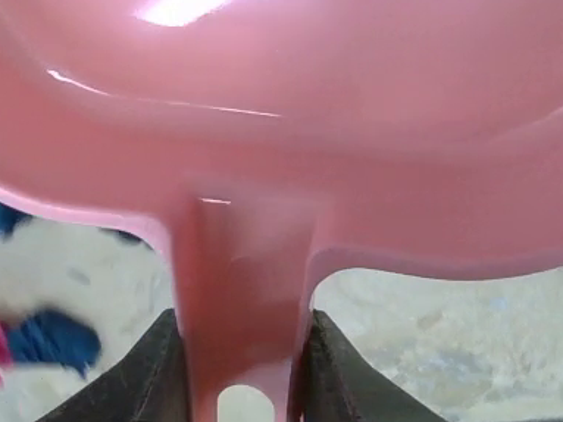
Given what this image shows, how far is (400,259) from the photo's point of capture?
4.29 inches

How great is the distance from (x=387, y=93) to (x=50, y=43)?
0.067 metres

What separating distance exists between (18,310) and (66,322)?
3.9cm

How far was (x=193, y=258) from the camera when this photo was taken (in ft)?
0.364

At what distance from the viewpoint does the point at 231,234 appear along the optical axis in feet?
0.363

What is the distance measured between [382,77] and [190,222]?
4.7cm

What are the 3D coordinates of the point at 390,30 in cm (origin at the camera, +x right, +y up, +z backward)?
(2.0, 3.3, -11.9)

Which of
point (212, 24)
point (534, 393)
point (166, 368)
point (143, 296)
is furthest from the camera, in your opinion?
point (143, 296)

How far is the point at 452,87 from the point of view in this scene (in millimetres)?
123

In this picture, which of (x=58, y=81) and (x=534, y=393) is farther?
(x=534, y=393)

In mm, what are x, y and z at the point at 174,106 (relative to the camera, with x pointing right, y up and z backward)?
(-22, 21, -131)

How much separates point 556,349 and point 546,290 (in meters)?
0.031

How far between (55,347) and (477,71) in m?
0.314

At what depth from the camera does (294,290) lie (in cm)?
11.3

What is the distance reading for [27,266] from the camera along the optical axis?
1.167 ft

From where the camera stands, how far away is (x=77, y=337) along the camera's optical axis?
0.364 metres

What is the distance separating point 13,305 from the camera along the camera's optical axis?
38.1 centimetres

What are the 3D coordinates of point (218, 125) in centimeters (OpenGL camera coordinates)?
(-1.3, 1.7, -12.9)

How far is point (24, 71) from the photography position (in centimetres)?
12.5

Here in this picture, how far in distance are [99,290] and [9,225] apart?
5.8 centimetres

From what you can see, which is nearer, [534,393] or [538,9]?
[538,9]

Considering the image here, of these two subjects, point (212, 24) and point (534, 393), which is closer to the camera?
point (212, 24)

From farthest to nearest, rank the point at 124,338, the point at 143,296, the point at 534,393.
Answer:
1. the point at 124,338
2. the point at 143,296
3. the point at 534,393
